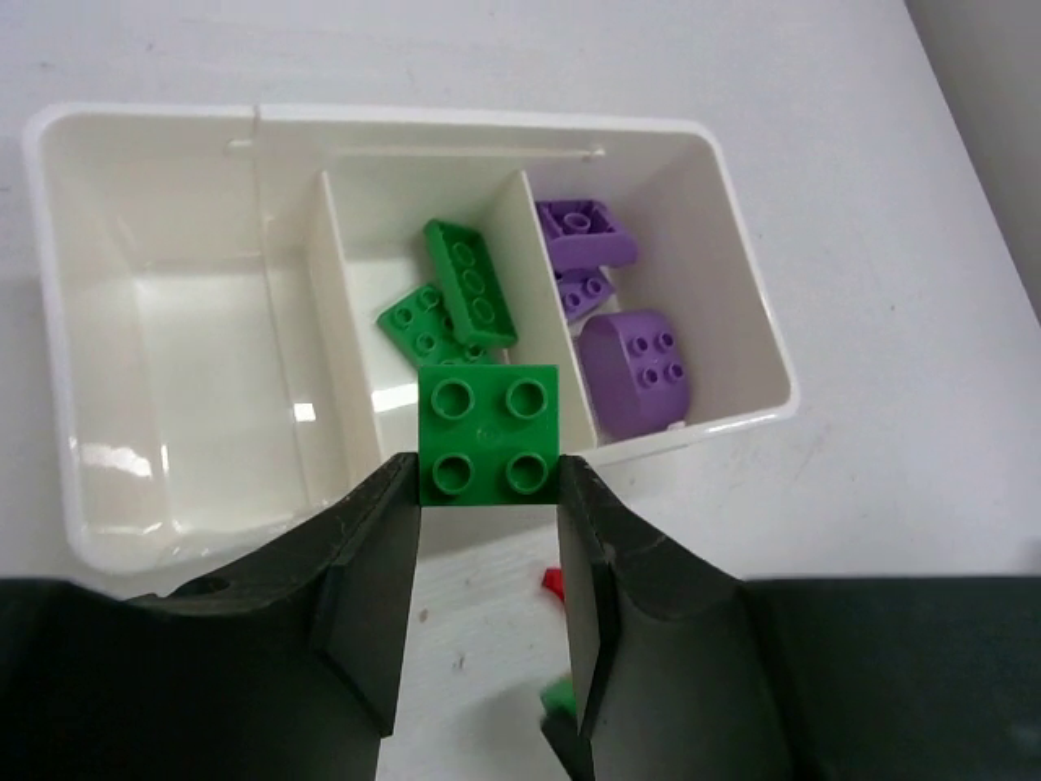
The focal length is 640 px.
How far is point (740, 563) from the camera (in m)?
0.35
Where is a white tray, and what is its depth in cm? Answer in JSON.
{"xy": [225, 248], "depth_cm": 27.6}
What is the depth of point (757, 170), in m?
0.44
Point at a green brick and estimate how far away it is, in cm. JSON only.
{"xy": [490, 423], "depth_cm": 14.0}
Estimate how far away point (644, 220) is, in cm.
33.3
